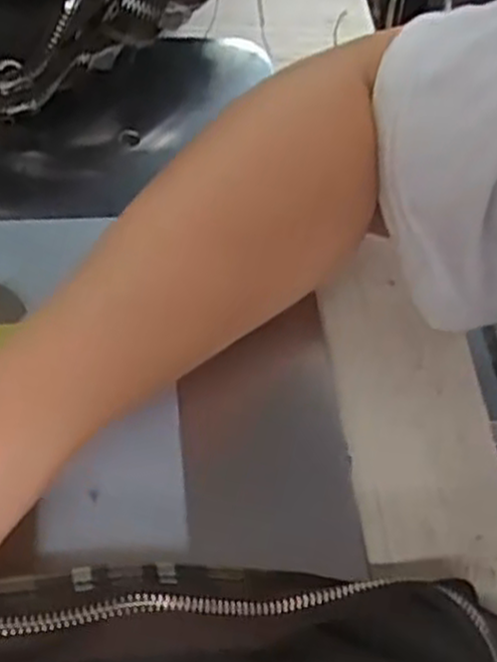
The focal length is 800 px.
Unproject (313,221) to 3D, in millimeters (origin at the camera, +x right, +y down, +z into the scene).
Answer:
(23, -38, 311)

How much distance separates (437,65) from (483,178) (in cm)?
4.4

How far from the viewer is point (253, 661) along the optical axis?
9.72 inches

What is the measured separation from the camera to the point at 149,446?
0.303 m

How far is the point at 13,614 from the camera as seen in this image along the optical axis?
23.5 cm

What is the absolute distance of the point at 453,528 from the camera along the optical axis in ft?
1.073

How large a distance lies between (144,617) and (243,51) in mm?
330

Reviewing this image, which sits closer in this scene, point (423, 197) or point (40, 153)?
point (423, 197)

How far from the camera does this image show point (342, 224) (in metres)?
0.321

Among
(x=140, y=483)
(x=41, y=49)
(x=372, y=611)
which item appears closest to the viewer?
(x=372, y=611)

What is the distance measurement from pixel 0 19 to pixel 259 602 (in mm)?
256

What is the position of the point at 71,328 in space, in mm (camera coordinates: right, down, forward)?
(-57, -1, 253)

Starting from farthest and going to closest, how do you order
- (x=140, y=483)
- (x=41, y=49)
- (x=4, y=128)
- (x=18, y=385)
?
1. (x=4, y=128)
2. (x=41, y=49)
3. (x=140, y=483)
4. (x=18, y=385)

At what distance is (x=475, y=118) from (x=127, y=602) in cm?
20.3

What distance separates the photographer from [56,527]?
0.937ft

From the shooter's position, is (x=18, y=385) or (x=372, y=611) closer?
(x=18, y=385)

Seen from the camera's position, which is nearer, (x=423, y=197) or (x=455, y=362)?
(x=423, y=197)

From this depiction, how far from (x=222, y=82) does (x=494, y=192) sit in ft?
0.688

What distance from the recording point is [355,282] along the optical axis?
388 mm

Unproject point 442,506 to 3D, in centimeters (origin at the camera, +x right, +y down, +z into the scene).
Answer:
(7.8, 7.2, 32.7)

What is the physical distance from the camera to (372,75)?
1.074 feet

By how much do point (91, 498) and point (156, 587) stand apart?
59mm

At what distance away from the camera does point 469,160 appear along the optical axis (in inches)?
11.99
